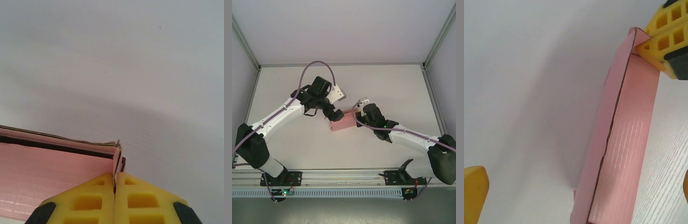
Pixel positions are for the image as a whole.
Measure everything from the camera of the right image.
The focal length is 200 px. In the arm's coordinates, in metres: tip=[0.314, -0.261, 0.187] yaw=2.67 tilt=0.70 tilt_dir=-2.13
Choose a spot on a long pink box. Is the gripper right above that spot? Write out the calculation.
Long pink box: pixel (627, 134)
Spot straight below the gripper: (579, 161)
Error right in the picture: about 0.035 m
Error up in the picture: about 0.026 m
Picture right, in the arm's axes = (cos(yaw), sin(yaw)) = (cos(2.67), sin(2.67)) = (-0.891, 0.454)
Picture up, in the arm's axes = (-sin(yaw), cos(yaw)) = (-0.454, -0.891)
Move = error right * picture right + error up * picture up = 0.035 * (-0.891, 0.454) + 0.026 * (-0.454, -0.891) = (-0.043, -0.007) m
New position = tip + move = (0.314, -0.261) + (-0.043, -0.007) = (0.271, -0.268) m
Distance to move = sqrt((-0.043)^2 + (-0.007)^2) = 0.044 m
Lined up (within 0.02 m)? 0.044 >= 0.02, so no
